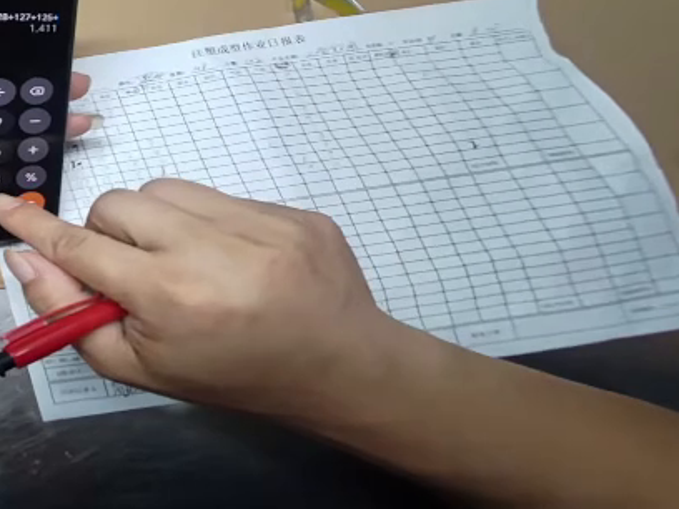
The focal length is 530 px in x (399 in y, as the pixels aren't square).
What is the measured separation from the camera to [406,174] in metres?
0.31

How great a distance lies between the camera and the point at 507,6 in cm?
35.4

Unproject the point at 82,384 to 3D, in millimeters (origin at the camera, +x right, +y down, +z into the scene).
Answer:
(-90, 80, 235)

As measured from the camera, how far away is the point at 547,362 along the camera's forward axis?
1.143ft

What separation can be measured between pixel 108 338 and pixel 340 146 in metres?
0.17

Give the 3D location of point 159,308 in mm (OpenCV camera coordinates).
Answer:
(-40, 23, 163)

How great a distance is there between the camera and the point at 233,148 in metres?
0.27

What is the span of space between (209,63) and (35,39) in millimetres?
109

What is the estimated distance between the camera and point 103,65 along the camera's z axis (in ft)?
0.81

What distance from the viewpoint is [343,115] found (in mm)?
302

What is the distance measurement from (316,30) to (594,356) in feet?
0.72

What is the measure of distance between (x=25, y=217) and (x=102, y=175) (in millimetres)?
75

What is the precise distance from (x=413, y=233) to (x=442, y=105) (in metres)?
0.09

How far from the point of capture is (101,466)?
0.24 m

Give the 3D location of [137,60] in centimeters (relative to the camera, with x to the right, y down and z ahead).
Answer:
(-7.0, -12.0, 25.4)

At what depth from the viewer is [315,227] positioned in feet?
0.65

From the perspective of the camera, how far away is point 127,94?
0.25m
